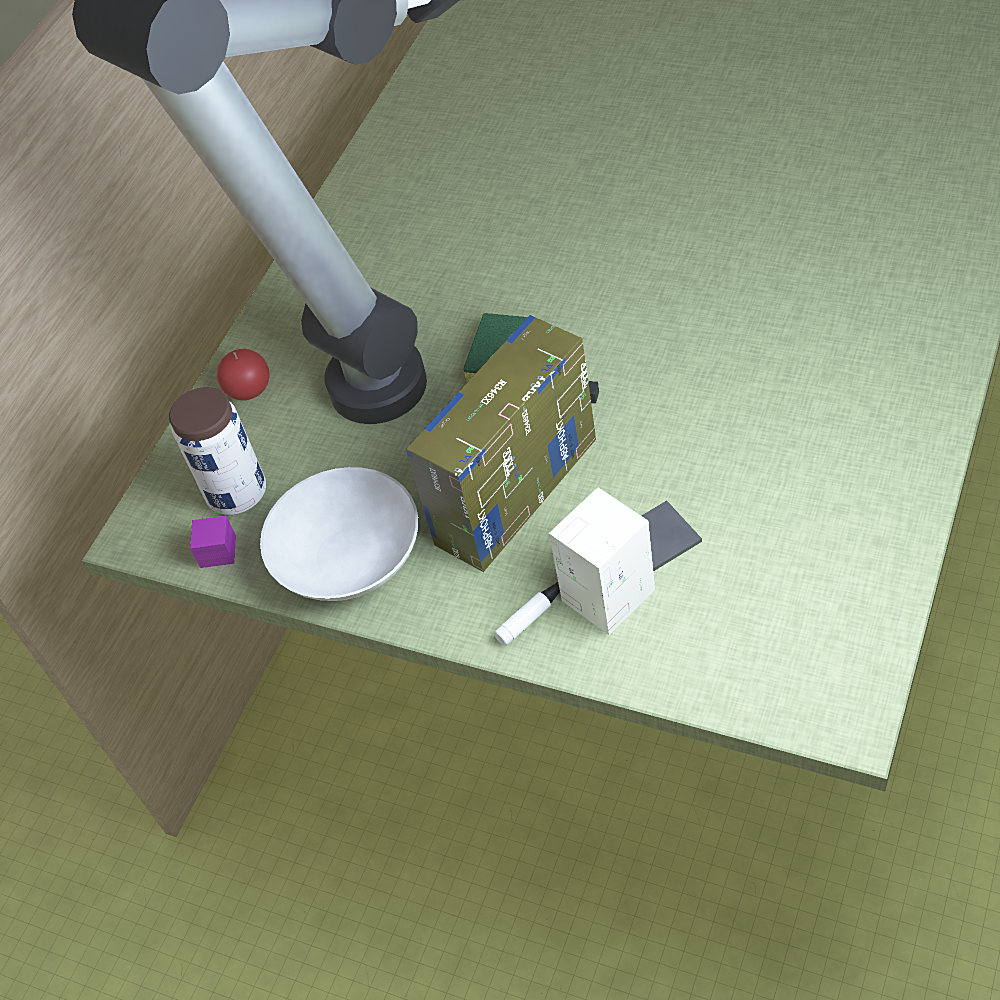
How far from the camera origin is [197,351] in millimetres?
2120

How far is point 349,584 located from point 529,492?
8.49 inches

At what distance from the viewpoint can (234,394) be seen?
1.74 m

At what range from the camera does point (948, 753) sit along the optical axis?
2.27 m

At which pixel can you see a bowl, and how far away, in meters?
(339, 533), 1.628 meters

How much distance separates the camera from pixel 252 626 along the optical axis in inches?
96.82

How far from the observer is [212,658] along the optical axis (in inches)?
92.72

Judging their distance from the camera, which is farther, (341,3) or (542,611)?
(542,611)

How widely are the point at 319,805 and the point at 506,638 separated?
3.210 feet

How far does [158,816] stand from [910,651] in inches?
51.92

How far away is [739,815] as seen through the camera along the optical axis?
2261mm

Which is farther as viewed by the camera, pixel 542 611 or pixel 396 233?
pixel 396 233

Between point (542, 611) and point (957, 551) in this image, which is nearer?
point (542, 611)

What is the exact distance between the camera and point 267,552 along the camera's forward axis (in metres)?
1.58

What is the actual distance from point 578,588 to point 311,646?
3.796 feet

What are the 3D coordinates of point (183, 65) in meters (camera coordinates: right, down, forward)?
(-0.264, -0.363, 1.240)

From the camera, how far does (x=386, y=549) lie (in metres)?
1.60

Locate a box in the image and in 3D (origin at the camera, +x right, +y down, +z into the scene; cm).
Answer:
(603, 560), at (9.9, 5.8, 141.4)

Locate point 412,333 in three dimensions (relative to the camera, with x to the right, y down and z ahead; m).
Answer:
(-0.099, -0.188, 1.673)
